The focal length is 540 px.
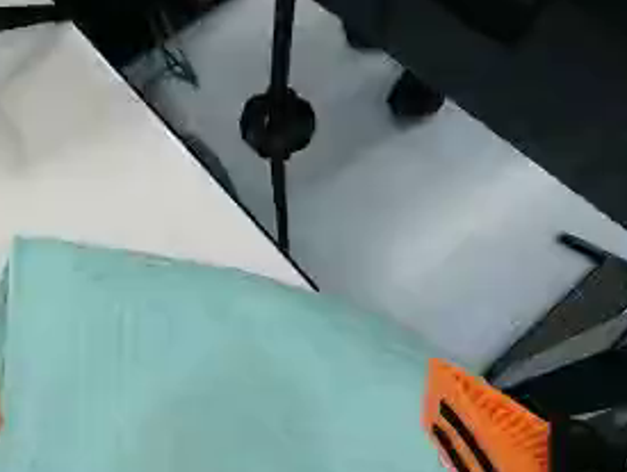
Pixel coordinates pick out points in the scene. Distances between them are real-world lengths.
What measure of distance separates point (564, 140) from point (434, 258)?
883mm

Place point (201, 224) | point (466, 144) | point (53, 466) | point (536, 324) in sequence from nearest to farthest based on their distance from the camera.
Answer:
1. point (53, 466)
2. point (201, 224)
3. point (536, 324)
4. point (466, 144)

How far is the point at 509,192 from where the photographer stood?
4.107 feet

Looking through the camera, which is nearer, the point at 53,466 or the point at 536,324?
the point at 53,466

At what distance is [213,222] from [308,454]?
5.15 inches

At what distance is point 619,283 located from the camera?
1.15 metres

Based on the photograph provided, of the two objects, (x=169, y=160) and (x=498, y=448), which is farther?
(x=169, y=160)

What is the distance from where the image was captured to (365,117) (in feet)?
4.28

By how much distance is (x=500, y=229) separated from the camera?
1.21 m

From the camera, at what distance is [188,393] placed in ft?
0.80

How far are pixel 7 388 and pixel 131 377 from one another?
0.06 metres

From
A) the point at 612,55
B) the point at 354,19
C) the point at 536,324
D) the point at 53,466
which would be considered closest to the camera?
the point at 53,466

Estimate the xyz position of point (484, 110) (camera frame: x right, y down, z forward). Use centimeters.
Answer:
(9.3, -7.0, 33.3)

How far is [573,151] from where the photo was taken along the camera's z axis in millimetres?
305

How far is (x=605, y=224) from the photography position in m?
1.24

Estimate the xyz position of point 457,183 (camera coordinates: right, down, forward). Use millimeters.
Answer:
(296, -110, 1250)

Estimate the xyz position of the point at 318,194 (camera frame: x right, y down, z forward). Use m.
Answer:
(0.005, -0.088, 1.209)

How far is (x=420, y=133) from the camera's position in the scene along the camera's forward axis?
1.30 m

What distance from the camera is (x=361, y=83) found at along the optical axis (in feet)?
4.40

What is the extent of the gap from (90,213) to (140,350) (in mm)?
93

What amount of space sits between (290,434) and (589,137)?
0.651 ft

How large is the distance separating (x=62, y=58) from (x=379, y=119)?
3.356 feet
